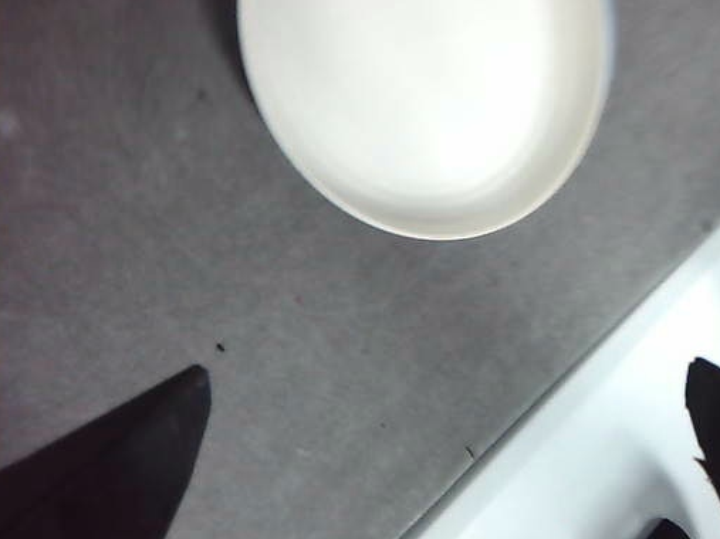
delta to the white plate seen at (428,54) (gripper frame) ... left by 13 mm, up by 36 mm, forward by 252 mm
